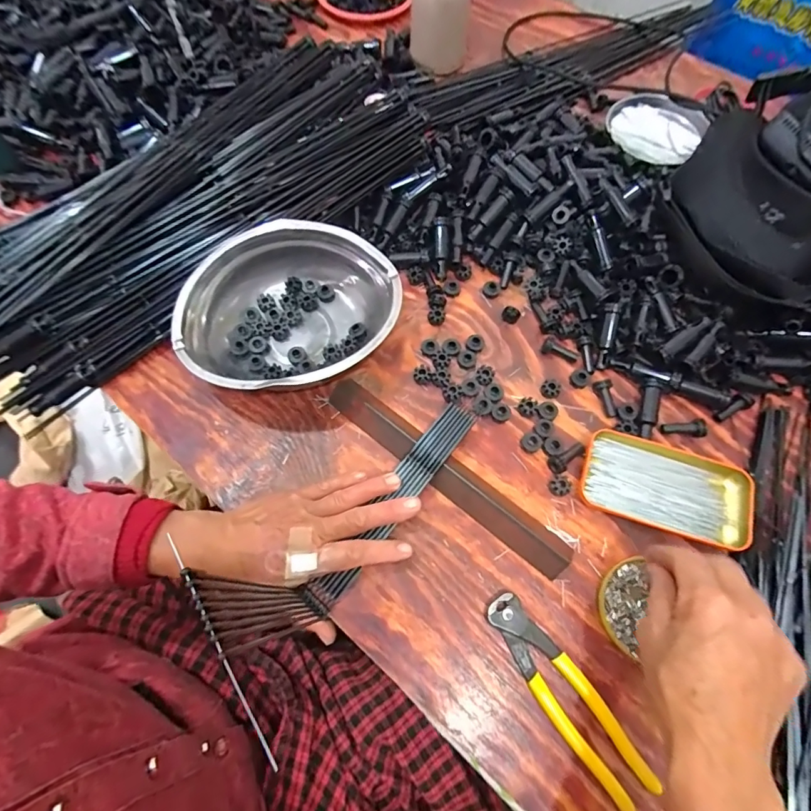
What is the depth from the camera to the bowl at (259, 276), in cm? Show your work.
Opposite edges: (174, 308), (401, 307)
Physical span parallel to the image plane ≈ 23.0 cm
Span in the image = √((401 - 174)² + (308 - 307)²) = 227 px
Focal length ≈ 440 px
Distance = focal length · physical span / span in the image = 440 · 23.0 / 227 = 44.6 cm
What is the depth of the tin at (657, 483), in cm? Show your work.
Opposite edges: (583, 464), (753, 515)
Physical span parallel to the image plane ≈ 16.3 cm
Span in the image = √((753 - 583)² + (515 - 464)²) = 177 px
Distance = focal length · physical span / span in the image = 440 · 16.3 / 177 = 40.5 cm
